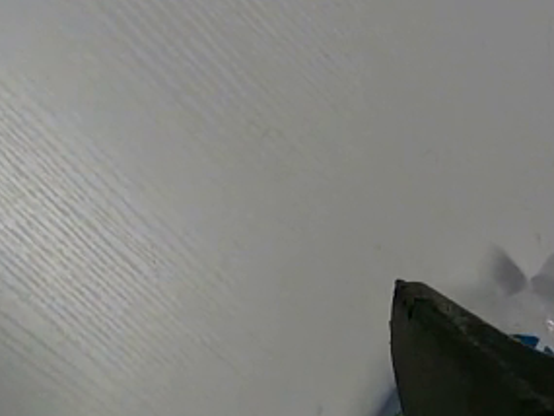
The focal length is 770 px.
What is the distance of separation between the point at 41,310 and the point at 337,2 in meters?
0.192

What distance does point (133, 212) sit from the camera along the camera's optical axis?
11.74 inches

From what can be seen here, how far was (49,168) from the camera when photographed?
0.919 ft

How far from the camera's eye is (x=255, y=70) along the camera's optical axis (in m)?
0.330

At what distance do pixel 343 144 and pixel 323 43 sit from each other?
0.153 ft

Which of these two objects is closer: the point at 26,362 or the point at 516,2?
the point at 26,362

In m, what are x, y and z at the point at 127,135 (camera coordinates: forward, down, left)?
(0.298, -0.029, 0.059)

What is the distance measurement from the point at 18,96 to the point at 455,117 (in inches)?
8.69

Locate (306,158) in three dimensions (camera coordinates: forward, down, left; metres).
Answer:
(0.344, -0.022, -0.012)

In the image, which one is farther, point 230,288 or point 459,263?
point 459,263

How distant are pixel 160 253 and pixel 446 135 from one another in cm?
16.6

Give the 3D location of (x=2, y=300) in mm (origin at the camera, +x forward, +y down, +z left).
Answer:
(269, 34, 100)

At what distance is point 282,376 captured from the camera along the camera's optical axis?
1.100 feet

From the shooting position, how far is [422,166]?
0.382 m

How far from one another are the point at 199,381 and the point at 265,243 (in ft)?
0.213

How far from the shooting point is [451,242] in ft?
1.285

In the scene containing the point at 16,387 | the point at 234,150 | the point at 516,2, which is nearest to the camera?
the point at 16,387

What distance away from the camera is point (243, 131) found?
1.072ft

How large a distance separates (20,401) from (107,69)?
0.130 metres

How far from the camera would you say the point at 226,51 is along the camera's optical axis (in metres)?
0.323

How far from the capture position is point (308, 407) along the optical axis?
1.123ft

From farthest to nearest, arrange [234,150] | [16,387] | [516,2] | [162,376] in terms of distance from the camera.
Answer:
[516,2], [234,150], [162,376], [16,387]
